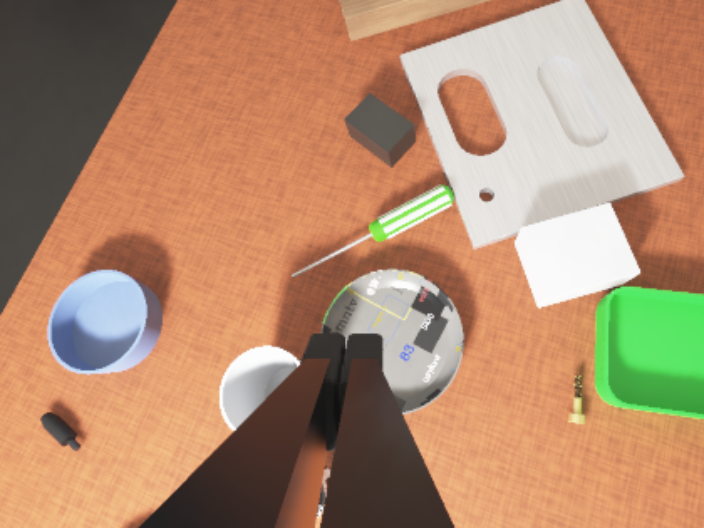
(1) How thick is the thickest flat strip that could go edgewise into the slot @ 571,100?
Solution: roughly 37 mm
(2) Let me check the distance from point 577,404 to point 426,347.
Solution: roughly 115 mm
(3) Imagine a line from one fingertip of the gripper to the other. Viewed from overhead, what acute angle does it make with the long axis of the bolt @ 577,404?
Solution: roughly 82 degrees
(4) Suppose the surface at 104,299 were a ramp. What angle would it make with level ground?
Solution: roughly 0 degrees
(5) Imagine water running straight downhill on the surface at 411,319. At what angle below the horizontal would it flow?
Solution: roughly 0 degrees
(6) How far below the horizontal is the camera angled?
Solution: roughly 71 degrees
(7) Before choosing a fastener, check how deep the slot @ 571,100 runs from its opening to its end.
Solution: roughly 7 mm
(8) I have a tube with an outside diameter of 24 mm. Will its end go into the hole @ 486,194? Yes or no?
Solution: no
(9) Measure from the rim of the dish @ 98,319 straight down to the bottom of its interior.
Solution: roughly 21 mm
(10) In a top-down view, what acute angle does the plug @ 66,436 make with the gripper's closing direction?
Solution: roughly 36 degrees
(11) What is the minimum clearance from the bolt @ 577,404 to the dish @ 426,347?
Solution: roughly 83 mm
